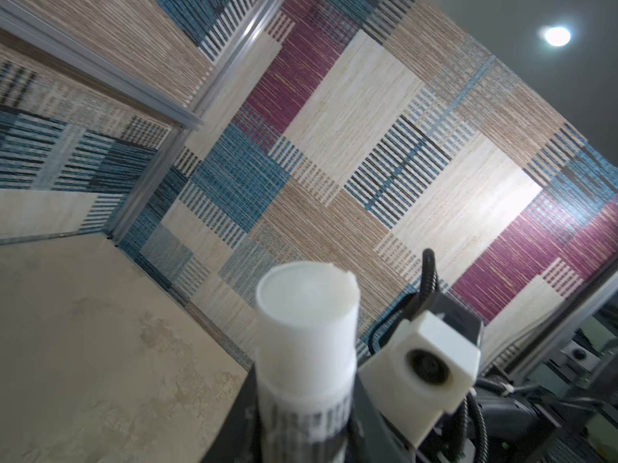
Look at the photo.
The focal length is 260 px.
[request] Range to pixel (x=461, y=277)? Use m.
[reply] approximately 0.662 m
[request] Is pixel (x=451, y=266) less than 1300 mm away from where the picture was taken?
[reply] yes
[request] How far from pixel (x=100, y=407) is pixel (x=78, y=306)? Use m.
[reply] approximately 0.191 m
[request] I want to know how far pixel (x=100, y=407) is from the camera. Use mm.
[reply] approximately 402 mm
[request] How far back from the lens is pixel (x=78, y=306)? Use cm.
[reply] approximately 49.2 cm
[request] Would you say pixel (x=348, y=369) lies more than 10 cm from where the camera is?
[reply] no
